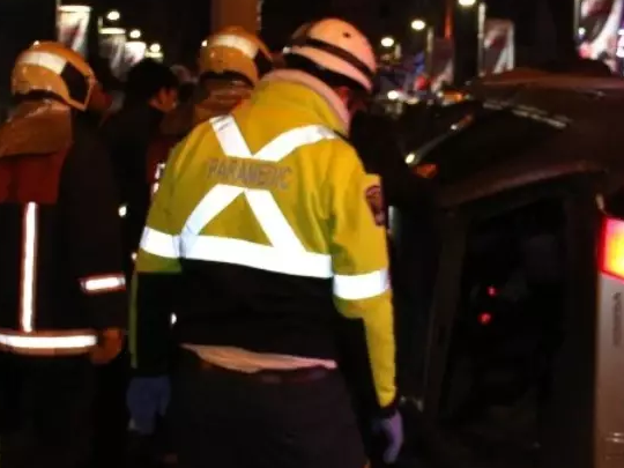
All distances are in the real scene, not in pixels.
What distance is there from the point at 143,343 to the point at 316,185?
0.76 m

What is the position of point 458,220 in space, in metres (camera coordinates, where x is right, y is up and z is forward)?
(0.52, 0.05, 4.81)

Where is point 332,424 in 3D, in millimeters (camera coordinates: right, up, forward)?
(55, -520, 3695)

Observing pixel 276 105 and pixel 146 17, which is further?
pixel 146 17

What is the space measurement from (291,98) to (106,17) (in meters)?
60.8

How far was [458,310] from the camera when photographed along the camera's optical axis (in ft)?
18.5

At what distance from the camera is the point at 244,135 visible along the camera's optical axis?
3.69 meters

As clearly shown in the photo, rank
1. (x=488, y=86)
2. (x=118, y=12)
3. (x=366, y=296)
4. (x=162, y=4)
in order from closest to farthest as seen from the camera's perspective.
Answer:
1. (x=366, y=296)
2. (x=488, y=86)
3. (x=162, y=4)
4. (x=118, y=12)

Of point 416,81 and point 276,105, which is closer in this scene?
point 276,105

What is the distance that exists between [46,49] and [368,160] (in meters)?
1.37

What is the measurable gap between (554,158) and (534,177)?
84 millimetres

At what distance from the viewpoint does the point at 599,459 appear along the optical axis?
3.84 metres

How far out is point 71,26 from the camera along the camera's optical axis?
59.4 ft

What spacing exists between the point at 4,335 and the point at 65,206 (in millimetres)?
517

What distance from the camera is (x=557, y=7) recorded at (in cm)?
2335

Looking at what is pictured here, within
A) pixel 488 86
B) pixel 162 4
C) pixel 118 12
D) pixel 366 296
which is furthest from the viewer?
pixel 118 12

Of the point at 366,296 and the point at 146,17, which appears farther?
the point at 146,17

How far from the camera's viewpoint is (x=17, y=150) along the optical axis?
4736mm

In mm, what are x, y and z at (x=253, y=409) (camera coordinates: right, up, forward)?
(-157, -472, 3650)

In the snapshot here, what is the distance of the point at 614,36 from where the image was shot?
20397 mm

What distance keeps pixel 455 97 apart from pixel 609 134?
2696 millimetres

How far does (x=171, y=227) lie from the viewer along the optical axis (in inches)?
149

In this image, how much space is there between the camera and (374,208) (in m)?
3.67
